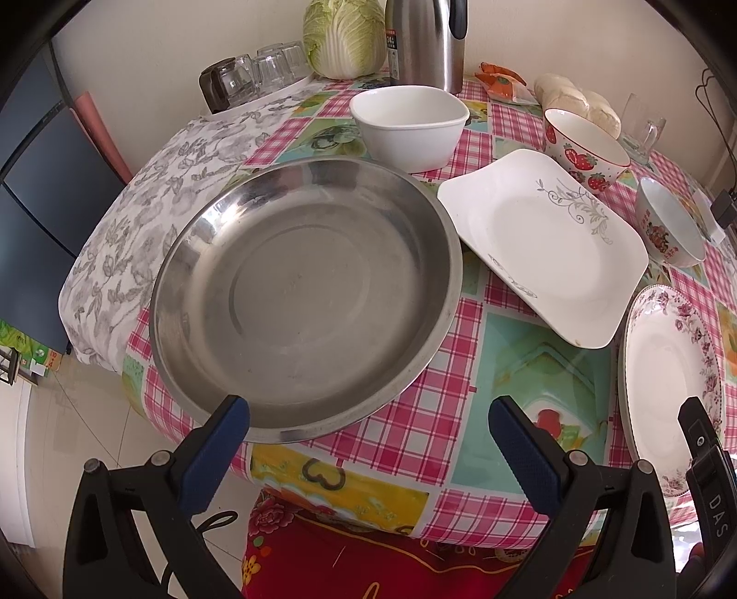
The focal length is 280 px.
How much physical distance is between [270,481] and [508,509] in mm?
150

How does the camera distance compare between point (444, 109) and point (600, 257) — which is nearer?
point (600, 257)

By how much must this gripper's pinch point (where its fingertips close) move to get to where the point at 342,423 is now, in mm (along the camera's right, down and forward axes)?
(-12, 18, 0)

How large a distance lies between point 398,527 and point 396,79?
1.817ft

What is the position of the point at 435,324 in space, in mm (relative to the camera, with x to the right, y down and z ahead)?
(35, 4, 145)

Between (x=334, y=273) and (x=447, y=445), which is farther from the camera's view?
(x=334, y=273)

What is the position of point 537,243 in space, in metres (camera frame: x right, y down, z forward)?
(0.138, -0.060, 0.194)

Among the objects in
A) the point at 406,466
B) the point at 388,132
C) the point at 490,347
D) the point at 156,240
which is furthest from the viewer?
the point at 156,240

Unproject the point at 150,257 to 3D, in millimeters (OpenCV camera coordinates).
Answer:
(-246, -67, 247)

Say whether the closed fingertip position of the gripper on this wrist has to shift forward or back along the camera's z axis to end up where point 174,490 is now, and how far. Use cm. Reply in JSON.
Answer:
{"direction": "back", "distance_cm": 7.9}

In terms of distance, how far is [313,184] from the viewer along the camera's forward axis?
0.234m

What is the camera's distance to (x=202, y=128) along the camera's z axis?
0.395 m

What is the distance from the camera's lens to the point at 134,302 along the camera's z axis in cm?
22.3

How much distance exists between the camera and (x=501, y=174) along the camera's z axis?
21.1 centimetres

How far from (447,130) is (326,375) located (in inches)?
8.42

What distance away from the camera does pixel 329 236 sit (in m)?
0.221

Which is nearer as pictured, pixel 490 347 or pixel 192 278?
pixel 490 347

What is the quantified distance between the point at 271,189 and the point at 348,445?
8.79 inches

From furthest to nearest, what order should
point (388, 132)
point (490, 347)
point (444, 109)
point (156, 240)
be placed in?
point (156, 240) → point (444, 109) → point (388, 132) → point (490, 347)

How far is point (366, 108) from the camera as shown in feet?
0.778

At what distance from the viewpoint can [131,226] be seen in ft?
0.943

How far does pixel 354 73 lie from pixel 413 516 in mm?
605

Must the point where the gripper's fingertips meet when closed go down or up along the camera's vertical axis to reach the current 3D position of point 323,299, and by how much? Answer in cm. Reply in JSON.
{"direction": "up", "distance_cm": 4.7}

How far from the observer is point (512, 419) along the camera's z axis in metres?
0.085

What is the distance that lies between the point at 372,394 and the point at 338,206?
6.58 inches

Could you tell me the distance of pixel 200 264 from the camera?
21.5 cm

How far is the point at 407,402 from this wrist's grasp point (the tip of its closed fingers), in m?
0.040
